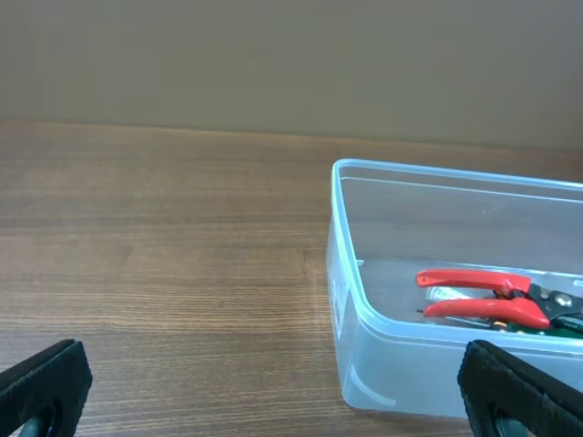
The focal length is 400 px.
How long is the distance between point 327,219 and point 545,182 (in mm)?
209

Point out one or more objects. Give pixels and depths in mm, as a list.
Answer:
- plain wall [252, 55]: 554 mm
- red pliers [476, 298]: 348 mm

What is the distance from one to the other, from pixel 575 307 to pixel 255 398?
265 mm

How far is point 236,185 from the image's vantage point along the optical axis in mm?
481

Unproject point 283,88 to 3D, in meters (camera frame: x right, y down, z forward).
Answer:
(-0.012, -0.194, 0.587)

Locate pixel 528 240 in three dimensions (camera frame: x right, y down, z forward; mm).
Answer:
(231, 22, 390)

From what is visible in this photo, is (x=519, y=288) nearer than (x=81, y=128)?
Yes

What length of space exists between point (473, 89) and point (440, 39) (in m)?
0.102

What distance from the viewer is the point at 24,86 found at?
54.1 centimetres

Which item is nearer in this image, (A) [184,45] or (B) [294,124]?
(A) [184,45]

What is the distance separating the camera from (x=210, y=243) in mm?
386

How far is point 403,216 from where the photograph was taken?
371 millimetres

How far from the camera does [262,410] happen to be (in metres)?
0.255

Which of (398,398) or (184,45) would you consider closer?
(398,398)

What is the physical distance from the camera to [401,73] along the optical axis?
0.595m

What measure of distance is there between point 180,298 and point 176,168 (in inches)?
8.79

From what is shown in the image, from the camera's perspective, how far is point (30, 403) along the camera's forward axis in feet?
0.237

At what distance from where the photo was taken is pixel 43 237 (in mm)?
363
